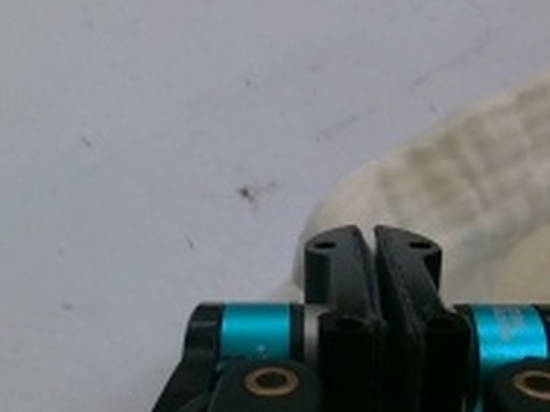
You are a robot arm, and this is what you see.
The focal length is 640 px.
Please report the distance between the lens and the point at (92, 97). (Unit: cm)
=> The camera is 23.5 centimetres from the point at (92, 97).
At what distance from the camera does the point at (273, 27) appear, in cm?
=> It's roughly 27.5 centimetres from the lens.
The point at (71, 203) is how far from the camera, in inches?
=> The point at (71, 203) sits about 7.8 inches away.
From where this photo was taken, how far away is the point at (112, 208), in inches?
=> 7.8 inches or so.
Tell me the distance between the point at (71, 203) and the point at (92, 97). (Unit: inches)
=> It comes to 2.1 inches.
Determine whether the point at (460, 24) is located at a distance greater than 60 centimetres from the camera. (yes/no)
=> no
